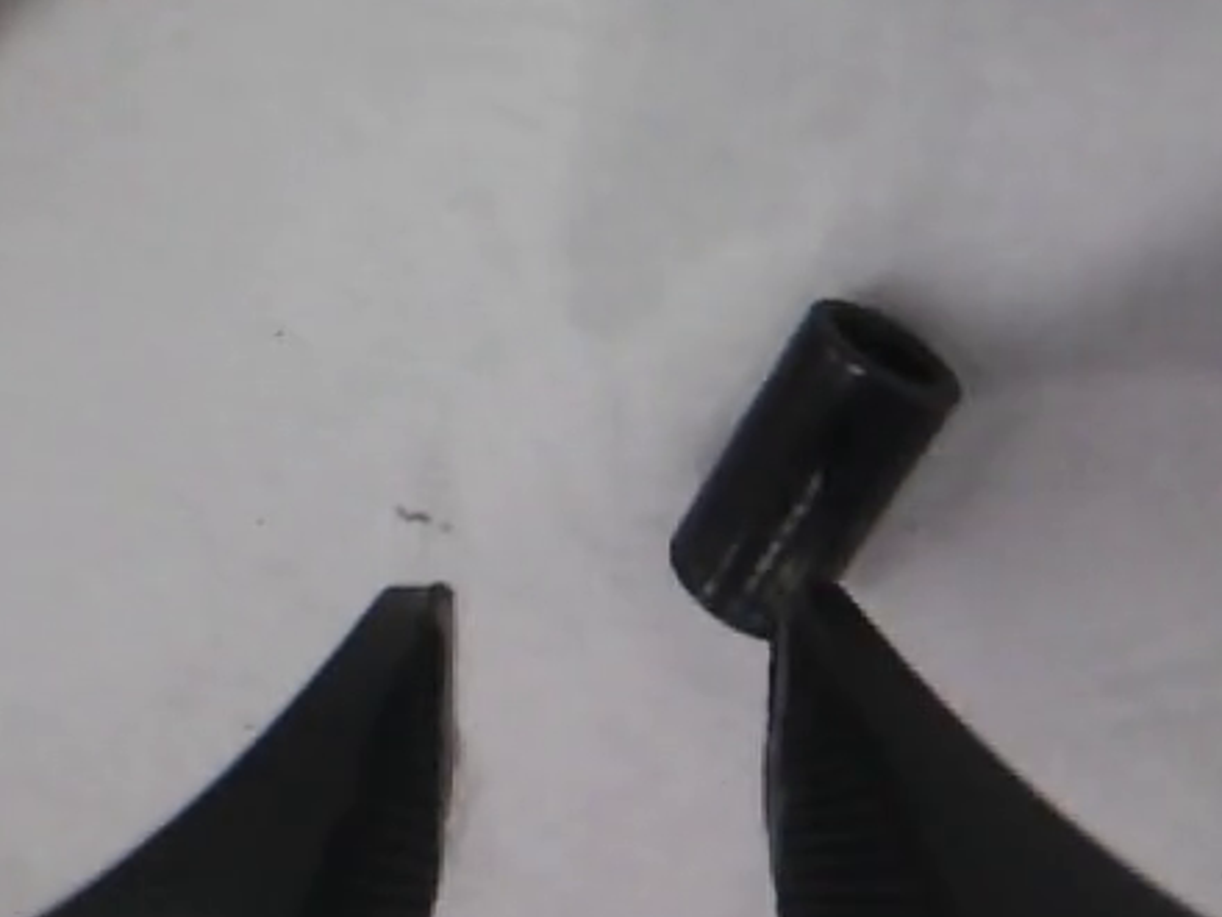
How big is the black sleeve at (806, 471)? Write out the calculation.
True size ≈ 3.7 cm
Edge pixels: (713, 611), (904, 325)
Apparent size = √((904 - 713)² + (611 - 325)²) = 344 px
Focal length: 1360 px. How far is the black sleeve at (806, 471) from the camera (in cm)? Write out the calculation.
Distance from the camera = focal length · true size / apparent size = 1360 · 3.7 / 344 = 14.6 cm
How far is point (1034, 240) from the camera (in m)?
0.14
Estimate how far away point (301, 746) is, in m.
0.09
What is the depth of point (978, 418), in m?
0.15
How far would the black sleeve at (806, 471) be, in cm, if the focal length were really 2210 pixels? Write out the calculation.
Distance from the camera = focal length · true size / apparent size = 2210 · 3.7 / 344 = 23.8 cm
